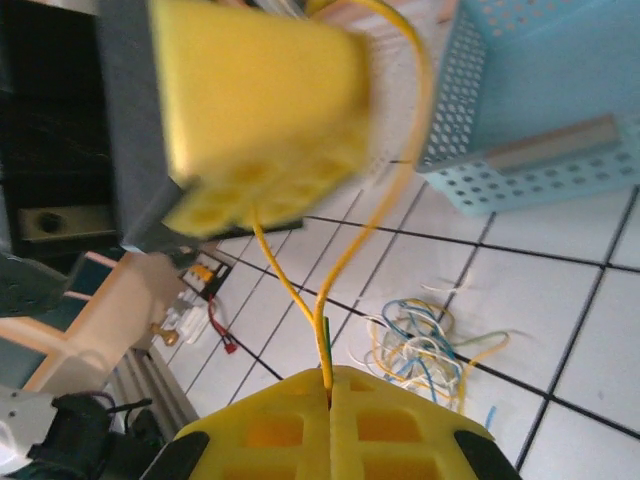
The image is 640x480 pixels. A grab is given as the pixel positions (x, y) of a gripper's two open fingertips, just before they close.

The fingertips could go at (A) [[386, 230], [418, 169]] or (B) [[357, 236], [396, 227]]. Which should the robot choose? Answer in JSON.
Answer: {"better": "B", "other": "finger_hits_object"}

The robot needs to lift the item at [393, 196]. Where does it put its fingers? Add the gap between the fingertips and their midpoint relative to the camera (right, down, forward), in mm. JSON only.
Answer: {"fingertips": [[371, 213], [402, 217]], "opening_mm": 52, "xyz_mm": [76, -33, 454]}

